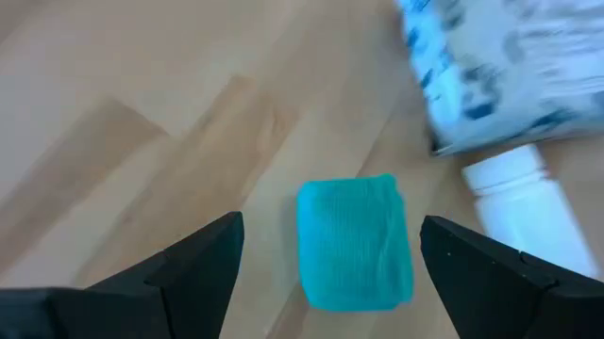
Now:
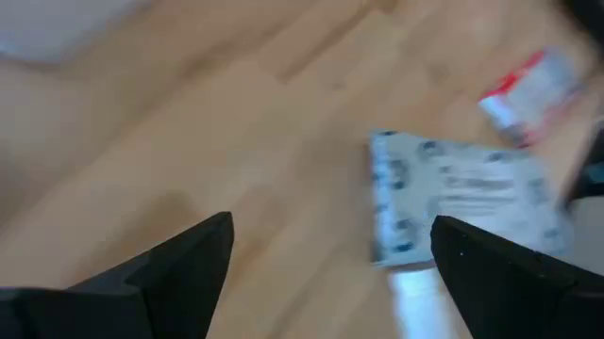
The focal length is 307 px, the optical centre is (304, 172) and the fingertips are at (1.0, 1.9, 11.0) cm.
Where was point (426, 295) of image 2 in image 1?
[528, 183]
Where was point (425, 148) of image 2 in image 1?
out of view
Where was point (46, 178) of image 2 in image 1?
out of view
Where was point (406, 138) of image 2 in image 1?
out of view
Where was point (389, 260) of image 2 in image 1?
[459, 141]
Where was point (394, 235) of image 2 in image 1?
[464, 91]
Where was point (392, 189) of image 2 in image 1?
[442, 31]
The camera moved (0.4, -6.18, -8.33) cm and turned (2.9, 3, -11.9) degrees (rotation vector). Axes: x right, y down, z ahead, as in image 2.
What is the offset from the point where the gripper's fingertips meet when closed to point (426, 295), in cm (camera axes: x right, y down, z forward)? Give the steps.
Match in image 1: (528, 183)
Lens distortion: small
With the camera's turn undone = (528, 183) rotated by (-2.9, -3, 11.9) degrees = (497, 241)
Parallax in x = 497 - 426 = 71 px
Pixels from centre = 497 - 304 = 193 px
Depth = (focal length · move right - pixels from centre · move ahead) / parallax = (307 · 0.4 - 193 · (-8.33)) / 71 = (122.8 - (-1607.69)) / 71 = 1730.49 / 71 = 24.4 cm
Right of the camera = (x - centre x) · depth / focal length = (426 - 304) · 24.4 / 307 = 9.7 cm
Down from the camera = (y - centre y) · depth / focal length = (295 - 172) · 24.4 / 307 = 9.8 cm
Offset = (right, down, depth) - fingertips = (9.7, 9.8, 24.4) - (1.0, 1.9, 11.0) = (8.7, 7.9, 13.4) cm
Between the fingers? no
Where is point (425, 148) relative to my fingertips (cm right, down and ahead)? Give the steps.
Match in image 1: out of view, so can't triangulate
Estimated depth ≈ 26.5 cm
Right of the camera = (x - centre x) · depth / focal length = (425 - 304) · 26.5 / 307 = 10.4 cm
Down from the camera = (y - centre y) · depth / focal length = (148 - 172) · 26.5 / 307 = -2.1 cm
Offset = (right, down, depth) - fingertips = (10.4, -2.1, 26.5) - (1.0, 1.9, 11.0) = (9.4, -4.0, 15.5) cm
Between the fingers? no
